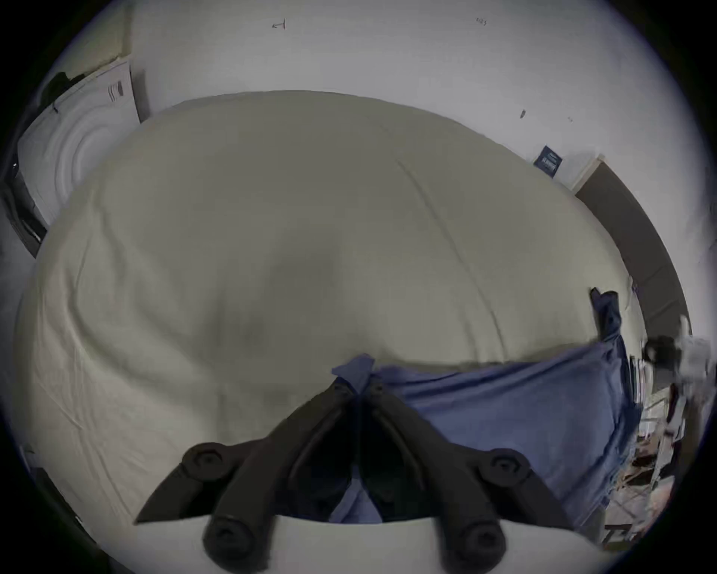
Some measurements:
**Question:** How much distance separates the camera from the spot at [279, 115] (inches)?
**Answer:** Somewhere near 11.2in.

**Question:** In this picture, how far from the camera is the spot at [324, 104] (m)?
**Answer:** It's roughly 0.357m from the lens.

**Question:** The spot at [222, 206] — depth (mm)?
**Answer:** The depth is 164mm.

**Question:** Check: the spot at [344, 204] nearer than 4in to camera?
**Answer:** No.

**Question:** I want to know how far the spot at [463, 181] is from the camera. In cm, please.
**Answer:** 27.7cm from the camera.

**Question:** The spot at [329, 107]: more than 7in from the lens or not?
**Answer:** Yes.

